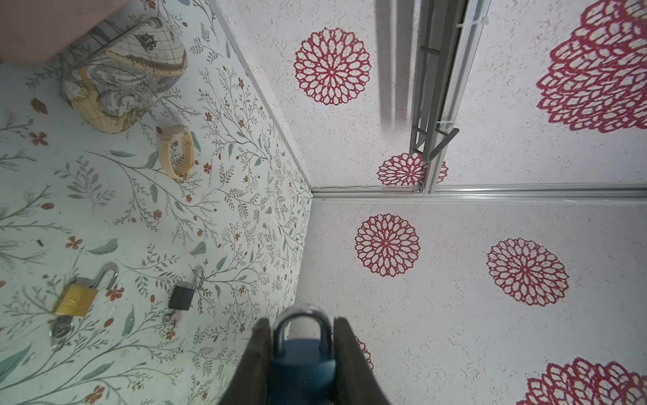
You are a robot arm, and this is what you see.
Please compare the brass padlock located at x=75, y=298 and the small black padlock located at x=182, y=296 and say which is nearer to the camera.

The brass padlock

The blue padlock located at x=302, y=365 to the brass padlock located at x=75, y=298, how far?

27 centimetres

Between the point at x=450, y=194 and the blue padlock located at x=302, y=365, which is nearer the lens?

The blue padlock located at x=302, y=365

depth from camera for the point at x=511, y=277

62 centimetres

Checking: how far is the point at x=329, y=325 from my camera right now?

9 centimetres

